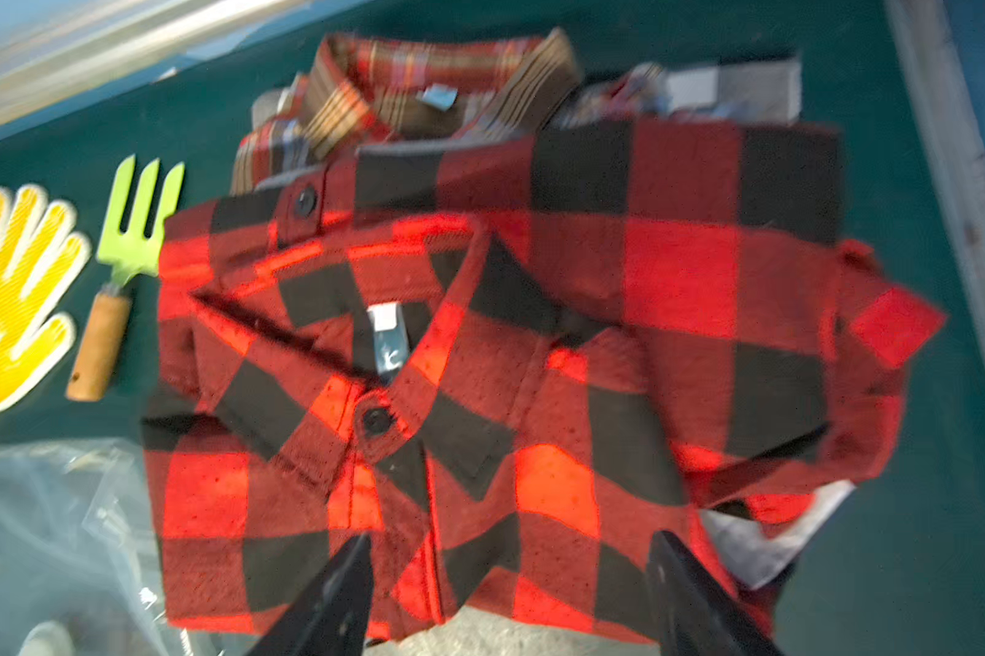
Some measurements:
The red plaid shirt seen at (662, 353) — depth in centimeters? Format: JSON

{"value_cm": 16.4}

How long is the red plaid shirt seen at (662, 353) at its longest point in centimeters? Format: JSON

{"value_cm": 34.5}

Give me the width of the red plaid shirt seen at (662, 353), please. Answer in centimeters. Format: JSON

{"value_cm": 20.4}

